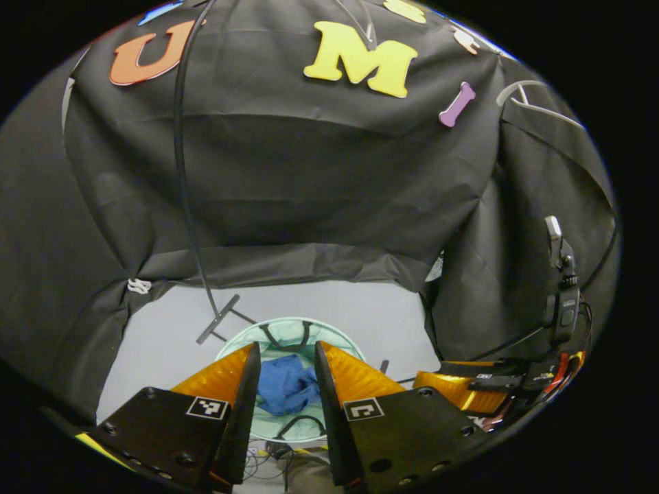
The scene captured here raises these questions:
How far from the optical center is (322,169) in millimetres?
612

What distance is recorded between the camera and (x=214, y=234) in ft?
2.384

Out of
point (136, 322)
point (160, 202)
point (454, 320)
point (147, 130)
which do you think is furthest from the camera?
point (454, 320)

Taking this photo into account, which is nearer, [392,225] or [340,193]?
[340,193]

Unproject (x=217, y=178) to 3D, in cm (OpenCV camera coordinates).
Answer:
(-31.6, -22.9, 54.5)

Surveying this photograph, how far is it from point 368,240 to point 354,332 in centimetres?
55.6

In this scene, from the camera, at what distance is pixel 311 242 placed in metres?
0.882

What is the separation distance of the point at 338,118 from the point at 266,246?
0.632m

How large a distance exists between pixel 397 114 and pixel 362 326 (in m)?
1.086

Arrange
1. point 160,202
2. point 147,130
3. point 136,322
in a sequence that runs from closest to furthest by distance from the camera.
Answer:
point 147,130
point 160,202
point 136,322

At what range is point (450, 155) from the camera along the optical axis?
62.6cm

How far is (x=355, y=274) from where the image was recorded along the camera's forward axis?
45.89 inches

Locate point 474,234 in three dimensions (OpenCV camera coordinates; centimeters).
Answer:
(68.2, -6.5, 86.0)

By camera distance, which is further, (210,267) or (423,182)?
(210,267)

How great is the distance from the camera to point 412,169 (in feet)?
2.161

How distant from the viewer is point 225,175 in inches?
21.54

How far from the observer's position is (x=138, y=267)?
0.680 metres

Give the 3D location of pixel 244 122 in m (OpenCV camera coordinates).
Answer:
(-0.194, -0.356, 0.434)

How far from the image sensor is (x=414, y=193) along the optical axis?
74.5 cm

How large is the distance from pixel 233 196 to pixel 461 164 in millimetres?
815

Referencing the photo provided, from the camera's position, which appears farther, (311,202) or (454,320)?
(454,320)

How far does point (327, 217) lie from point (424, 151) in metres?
0.433

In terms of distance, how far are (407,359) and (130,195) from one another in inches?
58.60
